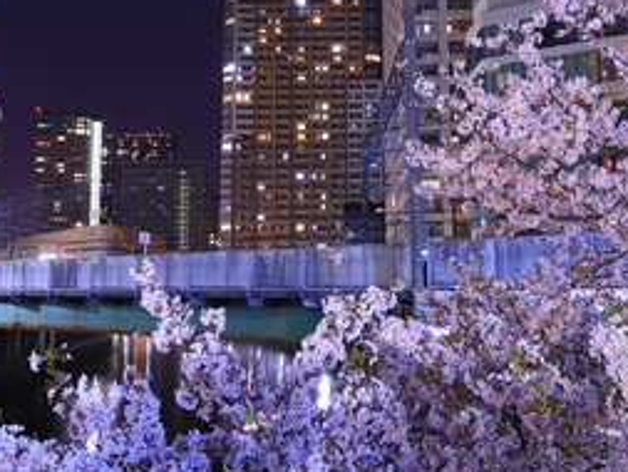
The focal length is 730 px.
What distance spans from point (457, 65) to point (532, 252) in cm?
576

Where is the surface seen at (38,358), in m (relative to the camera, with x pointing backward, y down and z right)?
(-7.40, 1.21, -2.74)

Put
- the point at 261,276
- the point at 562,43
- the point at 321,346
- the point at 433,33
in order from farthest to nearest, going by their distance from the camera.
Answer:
the point at 433,33, the point at 562,43, the point at 261,276, the point at 321,346

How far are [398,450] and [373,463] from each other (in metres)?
0.41

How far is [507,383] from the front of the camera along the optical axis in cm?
624

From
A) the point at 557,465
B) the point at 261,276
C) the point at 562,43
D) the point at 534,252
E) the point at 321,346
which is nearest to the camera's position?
the point at 557,465

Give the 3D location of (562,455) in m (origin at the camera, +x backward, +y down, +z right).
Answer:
(-5.81, 1.71, 1.96)

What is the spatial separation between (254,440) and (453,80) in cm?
624

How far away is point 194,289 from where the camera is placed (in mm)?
21656

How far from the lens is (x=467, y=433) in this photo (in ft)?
21.2

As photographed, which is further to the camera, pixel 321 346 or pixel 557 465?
pixel 321 346

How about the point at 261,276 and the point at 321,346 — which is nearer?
the point at 321,346

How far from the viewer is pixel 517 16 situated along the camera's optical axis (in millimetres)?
48336

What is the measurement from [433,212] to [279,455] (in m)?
61.7

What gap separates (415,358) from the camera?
23.5ft

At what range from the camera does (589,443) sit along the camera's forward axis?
5.79 m

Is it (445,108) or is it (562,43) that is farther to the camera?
(562,43)

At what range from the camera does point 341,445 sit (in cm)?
643

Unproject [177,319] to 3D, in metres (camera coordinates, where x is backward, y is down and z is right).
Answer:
(-7.73, 0.85, -1.42)

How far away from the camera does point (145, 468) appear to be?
655 centimetres

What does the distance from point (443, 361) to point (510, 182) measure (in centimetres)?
331

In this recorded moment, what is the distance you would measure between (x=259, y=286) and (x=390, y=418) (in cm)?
1392

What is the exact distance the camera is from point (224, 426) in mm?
6966
